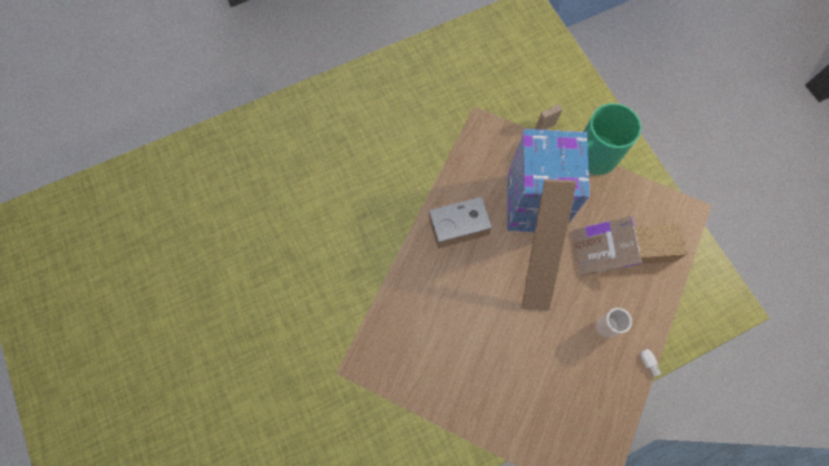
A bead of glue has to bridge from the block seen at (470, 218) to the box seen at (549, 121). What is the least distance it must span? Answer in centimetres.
17.9 cm
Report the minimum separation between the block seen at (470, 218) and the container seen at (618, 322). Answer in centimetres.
22.1 cm
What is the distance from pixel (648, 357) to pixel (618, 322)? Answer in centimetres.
6.8 cm
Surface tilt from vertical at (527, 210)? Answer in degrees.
0 deg
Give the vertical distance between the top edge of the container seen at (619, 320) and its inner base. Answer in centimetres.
5.4 cm
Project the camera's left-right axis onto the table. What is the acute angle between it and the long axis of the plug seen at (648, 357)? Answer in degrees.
68 deg
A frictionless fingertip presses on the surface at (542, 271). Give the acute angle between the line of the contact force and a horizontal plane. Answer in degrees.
38 deg
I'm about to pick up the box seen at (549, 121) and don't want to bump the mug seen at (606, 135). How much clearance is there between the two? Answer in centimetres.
4.9 cm
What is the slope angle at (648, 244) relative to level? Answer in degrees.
0 deg
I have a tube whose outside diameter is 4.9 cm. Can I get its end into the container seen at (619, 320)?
no
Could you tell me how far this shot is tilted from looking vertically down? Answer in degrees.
19 deg
